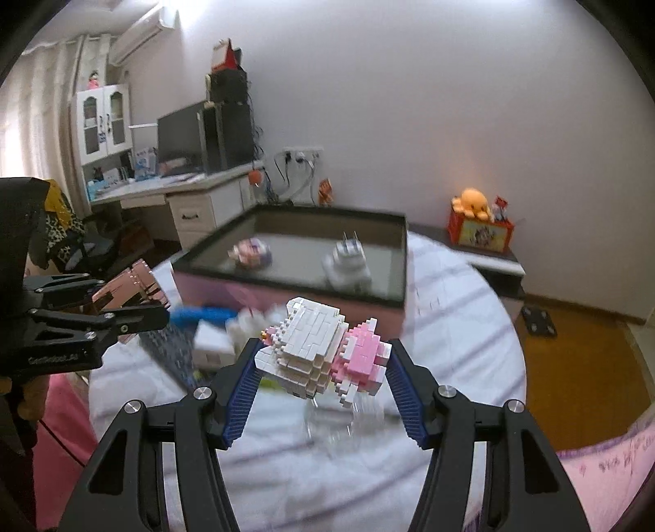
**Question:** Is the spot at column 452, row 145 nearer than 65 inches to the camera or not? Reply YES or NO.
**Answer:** YES

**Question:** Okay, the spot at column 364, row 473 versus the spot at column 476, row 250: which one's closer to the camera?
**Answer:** The spot at column 364, row 473

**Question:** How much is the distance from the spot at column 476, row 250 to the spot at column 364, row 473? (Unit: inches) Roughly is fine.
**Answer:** 47 inches

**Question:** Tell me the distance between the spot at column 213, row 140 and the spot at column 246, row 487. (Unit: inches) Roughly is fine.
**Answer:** 53 inches

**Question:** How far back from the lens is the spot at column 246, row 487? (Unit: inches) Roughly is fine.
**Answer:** 5 inches

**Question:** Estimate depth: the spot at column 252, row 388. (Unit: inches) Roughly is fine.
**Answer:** 4 inches

